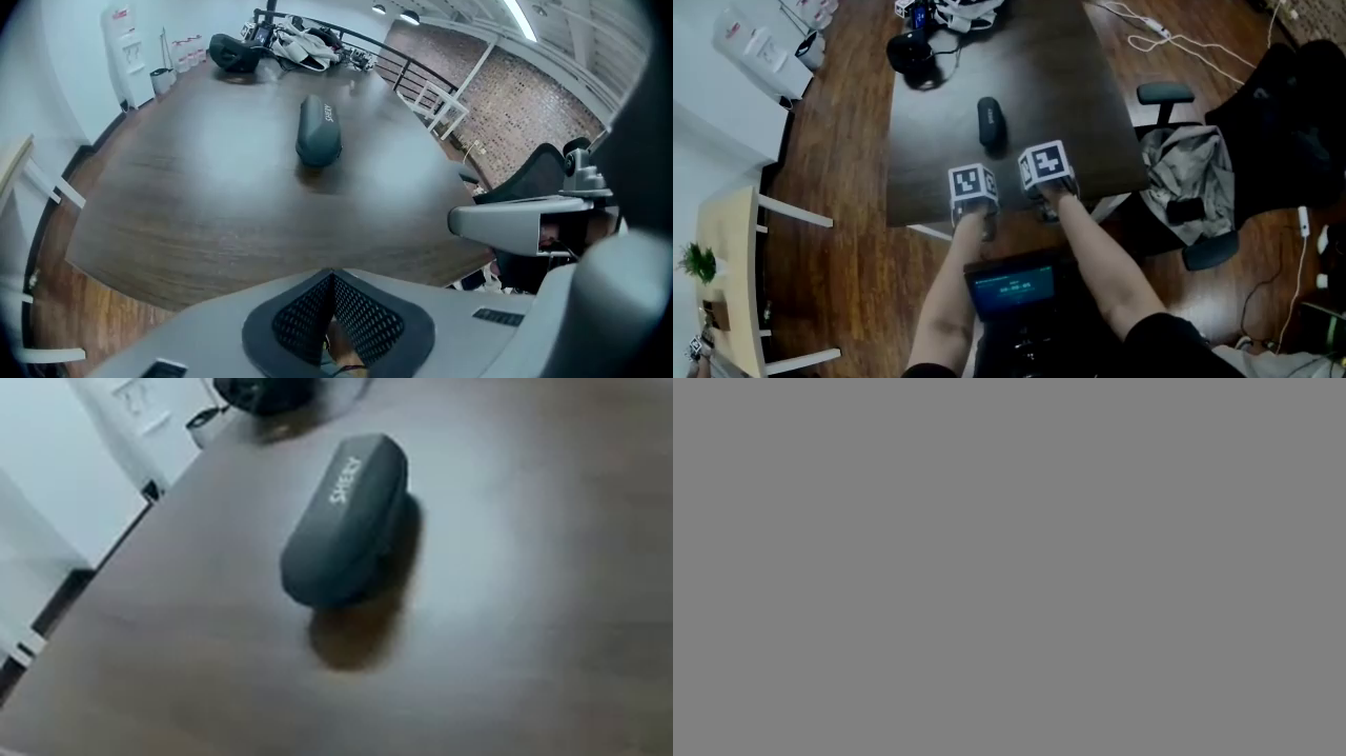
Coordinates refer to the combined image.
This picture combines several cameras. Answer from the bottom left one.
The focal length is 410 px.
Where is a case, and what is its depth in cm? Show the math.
Position in the image: (349, 519)
Edge pixels: (310, 502), (392, 545)
Size in pixels = sqrt((392 - 310)^2 + (545 - 502)^2) = 93 px
Real size ≈ 6.2 cm
Distance from the camera = focal length * real size / size in pixels = 410 * 6.2 / 93 = 27.3 cm
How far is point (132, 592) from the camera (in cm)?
40.1
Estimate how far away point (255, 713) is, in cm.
24.4
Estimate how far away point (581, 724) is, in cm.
17.1
